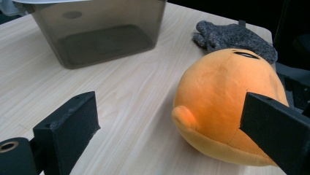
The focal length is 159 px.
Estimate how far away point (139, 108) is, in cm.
24.0
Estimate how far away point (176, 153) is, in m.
0.200
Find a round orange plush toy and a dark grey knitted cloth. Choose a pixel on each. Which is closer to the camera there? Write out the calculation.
Round orange plush toy: pixel (226, 112), depth ≈ 13.9 cm
Dark grey knitted cloth: pixel (234, 39), depth ≈ 36.3 cm
Depths: 13.9 < 36.3
Closer: round orange plush toy
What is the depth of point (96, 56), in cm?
29.6
